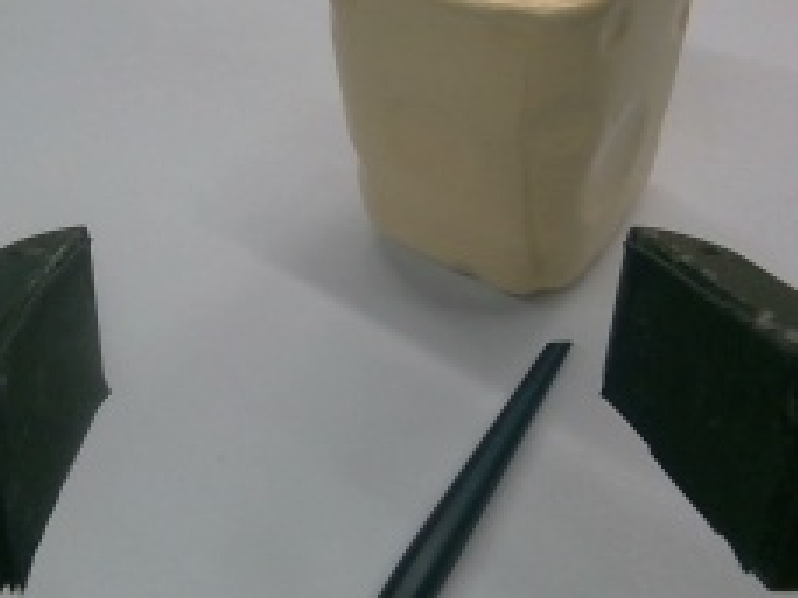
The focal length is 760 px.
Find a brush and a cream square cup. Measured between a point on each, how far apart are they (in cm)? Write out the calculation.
Brush: at (449, 543), depth ≈ 20.3 cm
Cream square cup: at (519, 75), depth ≈ 18.3 cm
Offset across the image ≈ 12.0 cm
Depth offset = 20.3 − 18.3 = 2.0 cm
Straight-line distance = √(offset across the image² + depth offset²) = √(12.0² + 2.0²) = 12.2 cm
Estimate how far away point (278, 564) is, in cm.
21.5
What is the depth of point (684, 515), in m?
0.20
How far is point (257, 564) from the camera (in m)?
0.22
